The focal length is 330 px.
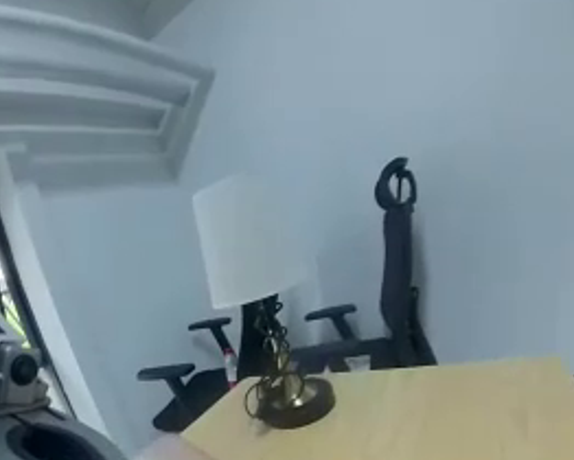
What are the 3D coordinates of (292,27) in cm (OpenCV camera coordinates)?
(5.6, -97.7, 157.5)

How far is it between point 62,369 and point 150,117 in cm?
152.9

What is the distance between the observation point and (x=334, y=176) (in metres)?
1.568

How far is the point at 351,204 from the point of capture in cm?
154.4

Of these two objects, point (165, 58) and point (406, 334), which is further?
point (165, 58)

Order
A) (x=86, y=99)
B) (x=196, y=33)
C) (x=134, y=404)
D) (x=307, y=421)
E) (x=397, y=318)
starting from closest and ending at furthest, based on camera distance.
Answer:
(x=307, y=421), (x=397, y=318), (x=134, y=404), (x=86, y=99), (x=196, y=33)

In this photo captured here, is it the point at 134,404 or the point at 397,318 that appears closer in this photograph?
the point at 397,318

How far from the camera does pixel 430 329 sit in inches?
55.93

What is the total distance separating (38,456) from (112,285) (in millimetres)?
1461

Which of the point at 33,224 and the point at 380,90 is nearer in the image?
the point at 33,224

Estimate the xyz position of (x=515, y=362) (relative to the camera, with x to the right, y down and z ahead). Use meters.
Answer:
(0.359, 0.179, 0.450)

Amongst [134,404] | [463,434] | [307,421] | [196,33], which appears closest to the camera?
[463,434]

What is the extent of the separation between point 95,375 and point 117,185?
39.02 inches

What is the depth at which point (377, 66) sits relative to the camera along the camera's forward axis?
4.703 ft

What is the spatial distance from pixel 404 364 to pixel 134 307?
1214mm

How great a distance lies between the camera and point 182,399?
1097mm

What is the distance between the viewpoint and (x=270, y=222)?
46.8 cm

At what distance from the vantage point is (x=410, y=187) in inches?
47.92

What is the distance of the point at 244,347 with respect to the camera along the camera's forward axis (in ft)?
3.678

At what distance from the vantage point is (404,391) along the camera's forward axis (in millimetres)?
468

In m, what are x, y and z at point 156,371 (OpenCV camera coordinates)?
(-0.478, 0.518, 1.084)

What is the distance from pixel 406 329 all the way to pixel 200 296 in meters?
1.189

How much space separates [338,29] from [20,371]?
5.622 ft
